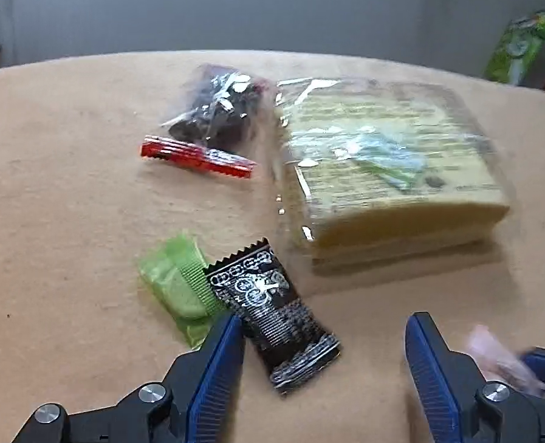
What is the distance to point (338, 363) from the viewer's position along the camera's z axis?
0.409 ft

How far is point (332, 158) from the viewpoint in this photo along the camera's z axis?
14.5 cm

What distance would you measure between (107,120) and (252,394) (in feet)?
0.53

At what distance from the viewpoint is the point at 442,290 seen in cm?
15.1

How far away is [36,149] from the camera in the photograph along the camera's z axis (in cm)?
17.1

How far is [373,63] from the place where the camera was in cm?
28.8

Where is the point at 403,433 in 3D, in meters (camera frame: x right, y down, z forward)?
(0.043, 0.074, 0.108)

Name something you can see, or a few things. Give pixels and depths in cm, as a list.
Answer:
- large wrapped yellow cake block [387, 167]: 14.2 cm
- green bag [524, 42]: 66.4 cm
- green packet [177, 285]: 13.1 cm
- black packet [274, 310]: 12.6 cm
- red strip [197, 157]: 17.1 cm
- pink packet [493, 349]: 12.4 cm

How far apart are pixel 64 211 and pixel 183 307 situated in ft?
0.25

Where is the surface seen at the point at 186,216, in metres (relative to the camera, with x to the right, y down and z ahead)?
(-0.037, -0.002, 0.158)

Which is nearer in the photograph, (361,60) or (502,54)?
(361,60)

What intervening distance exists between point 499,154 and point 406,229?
0.15 m

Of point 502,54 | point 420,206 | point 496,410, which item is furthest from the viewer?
point 502,54

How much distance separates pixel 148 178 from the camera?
6.65 inches

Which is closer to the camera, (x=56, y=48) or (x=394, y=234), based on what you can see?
(x=394, y=234)

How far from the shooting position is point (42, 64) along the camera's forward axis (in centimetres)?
22.5

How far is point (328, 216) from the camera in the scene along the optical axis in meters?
0.13

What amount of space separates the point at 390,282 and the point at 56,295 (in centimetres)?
13.6
